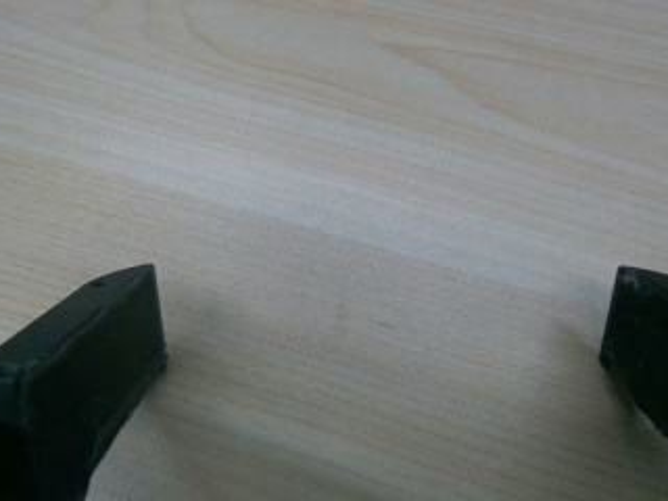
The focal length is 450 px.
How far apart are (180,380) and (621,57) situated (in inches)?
6.30

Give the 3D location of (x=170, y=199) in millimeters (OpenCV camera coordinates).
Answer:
(-43, -13, 118)

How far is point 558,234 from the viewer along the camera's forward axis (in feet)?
0.372

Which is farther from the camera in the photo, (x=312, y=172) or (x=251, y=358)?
(x=312, y=172)

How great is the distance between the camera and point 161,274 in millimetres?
109

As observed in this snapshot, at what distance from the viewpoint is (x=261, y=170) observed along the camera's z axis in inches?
4.83

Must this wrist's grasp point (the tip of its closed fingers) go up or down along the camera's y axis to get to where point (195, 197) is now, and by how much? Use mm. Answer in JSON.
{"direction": "up", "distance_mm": 22}

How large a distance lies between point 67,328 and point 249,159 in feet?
0.239

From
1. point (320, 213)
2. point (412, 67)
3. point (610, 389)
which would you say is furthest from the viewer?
point (412, 67)

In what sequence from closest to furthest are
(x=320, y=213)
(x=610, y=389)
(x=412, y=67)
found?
(x=610, y=389) < (x=320, y=213) < (x=412, y=67)

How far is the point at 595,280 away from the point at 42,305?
131 millimetres

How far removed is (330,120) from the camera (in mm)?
130

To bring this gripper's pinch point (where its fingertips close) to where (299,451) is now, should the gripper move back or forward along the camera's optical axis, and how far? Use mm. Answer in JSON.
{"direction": "back", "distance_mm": 21}

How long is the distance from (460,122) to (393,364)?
7.3 centimetres

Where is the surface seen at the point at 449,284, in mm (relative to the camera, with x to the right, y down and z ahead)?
(27, 8, 107)

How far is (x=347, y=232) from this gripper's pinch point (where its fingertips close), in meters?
0.015

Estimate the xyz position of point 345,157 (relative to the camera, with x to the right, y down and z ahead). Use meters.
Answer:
(0.003, -0.025, 0.124)

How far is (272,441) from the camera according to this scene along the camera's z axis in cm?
9.2

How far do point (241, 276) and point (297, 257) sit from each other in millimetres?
14

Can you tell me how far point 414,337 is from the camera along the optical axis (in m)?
0.101

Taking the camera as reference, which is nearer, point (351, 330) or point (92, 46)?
point (351, 330)

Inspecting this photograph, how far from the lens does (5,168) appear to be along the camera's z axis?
124 millimetres

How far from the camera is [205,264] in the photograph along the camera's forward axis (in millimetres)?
110

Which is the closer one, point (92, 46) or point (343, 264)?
point (343, 264)

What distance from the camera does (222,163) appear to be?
12.4cm

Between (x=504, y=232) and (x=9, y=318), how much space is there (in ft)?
0.391

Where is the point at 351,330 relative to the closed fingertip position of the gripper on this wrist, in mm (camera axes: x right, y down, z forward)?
(-7, 10, -10)
